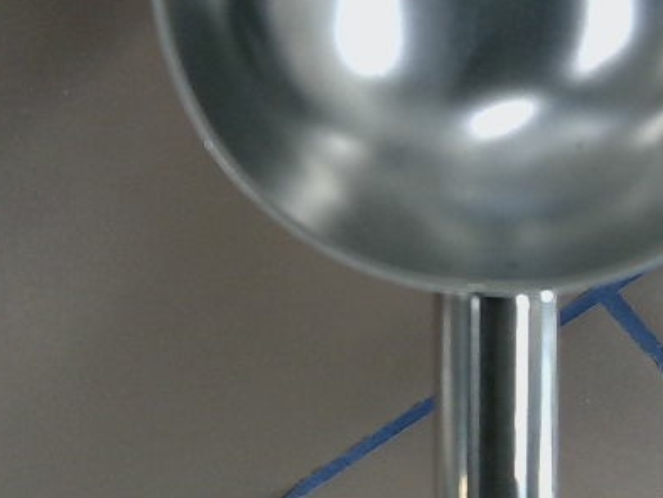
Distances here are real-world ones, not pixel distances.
The distance separating point (468, 75) and point (525, 350) is roughly 5.0 cm.
Point (309, 289) lies at a distance from point (579, 303) of about 13.2 cm.
Weighing point (43, 108) against point (586, 438) for camera distance, the nearer is point (43, 108).
Point (525, 350) lies at roughly 11.1 cm from the camera.
